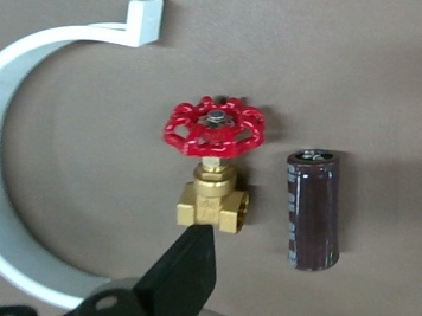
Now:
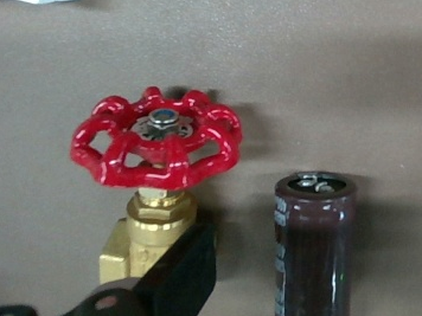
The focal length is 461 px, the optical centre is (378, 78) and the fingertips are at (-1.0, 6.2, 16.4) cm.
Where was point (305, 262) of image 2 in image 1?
[307, 205]
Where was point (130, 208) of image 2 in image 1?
[196, 173]
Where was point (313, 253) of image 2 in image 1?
[312, 199]
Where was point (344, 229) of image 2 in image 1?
[331, 183]
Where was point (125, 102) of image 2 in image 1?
[191, 106]
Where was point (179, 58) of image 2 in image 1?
[221, 77]
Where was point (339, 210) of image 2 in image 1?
[328, 170]
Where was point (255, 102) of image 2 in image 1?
[272, 104]
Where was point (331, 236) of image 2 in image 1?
[324, 187]
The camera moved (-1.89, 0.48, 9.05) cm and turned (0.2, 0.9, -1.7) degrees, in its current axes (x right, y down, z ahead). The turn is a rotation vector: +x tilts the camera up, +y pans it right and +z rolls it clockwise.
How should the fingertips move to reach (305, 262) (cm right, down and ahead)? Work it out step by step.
Same point in image 1: (307, 205)
Lens distortion: small
Without the rotation = (307, 205) rotated by (-0.2, -0.9, 1.7) degrees = (296, 205)
Disparity in y = 205 − 262 = -57 px
Pixels from centre = 205 − 78 = 127 px
Depth = (focal length × move down − pixels from centre × move ahead) ÷ disparity = (461 × 0.48 − 127 × 9.05) ÷ (-57) = (221.28 − 1149.35) ÷ (-57) = -928.07 ÷ (-57) = 16.3 cm
Right of the camera = (x − centre x) × depth ÷ focal length = (305 − 378) × 16.3 ÷ 461 = -2.6 cm
Down from the camera = (y − centre y) × depth ÷ focal length = (262 − 78) × 16.3 ÷ 461 = 6.5 cm
From the fingertips = (right, down, depth) − fingertips = (-2.6, 6.5, 16.3) − (-1.0, 6.2, 16.4) = (-1.6, 0.3, -0.1) cm
Would closing now pinch that exact spot? yes
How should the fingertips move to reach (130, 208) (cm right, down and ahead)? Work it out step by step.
Same point in image 1: (196, 173)
Lens distortion: small
Without the rotation = (196, 173) rotated by (-0.2, -0.9, 1.7) degrees = (185, 170)
Disparity in x = 185 − 130 = 55 px
Pixels from centre = 185 − 378 = -193 px
Depth = (focal length × move right − pixels from centre × move ahead) ÷ disparity = (461 × (-1.89) − (-193) × 9.05) ÷ 55 = (-871.29 − (-1746.65)) ÷ 55 = 875.36 ÷ 55 = 15.9 cm
Right of the camera = (x − centre x) × depth ÷ focal length = (130 − 378) × 15.9 ÷ 461 = -8.6 cm
Down from the camera = (y − centre y) × depth ÷ focal length = (208 − 78) × 15.9 ÷ 461 = 4.5 cm
From the fingertips = (right, down, depth) − fingertips = (-8.6, 4.5, 15.9) − (-1.0, 6.2, 16.4) = (-7.6, -1.7, -0.5) cm
Would closing now pinch that exact spot? no
